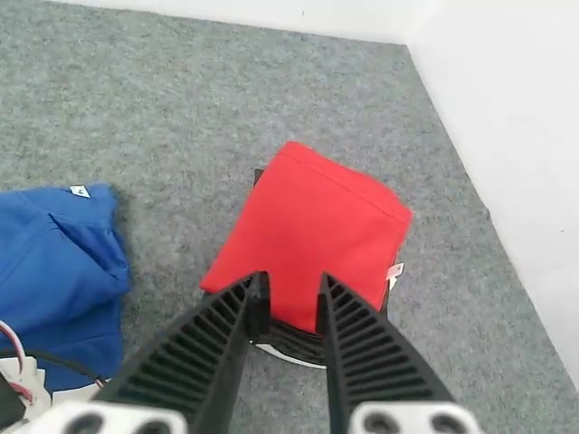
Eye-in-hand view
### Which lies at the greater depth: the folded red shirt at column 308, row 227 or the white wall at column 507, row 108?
Looks like the white wall.

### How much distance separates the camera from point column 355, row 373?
9.1 cm from the camera.

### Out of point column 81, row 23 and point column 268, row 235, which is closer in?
The closer one is point column 268, row 235.

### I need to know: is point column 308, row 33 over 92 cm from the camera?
No

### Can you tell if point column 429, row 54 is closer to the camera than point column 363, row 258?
No

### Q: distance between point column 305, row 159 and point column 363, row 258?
Roughly 10.6 cm in a straight line.

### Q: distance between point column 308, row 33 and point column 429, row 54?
The distance is about 18.0 cm.

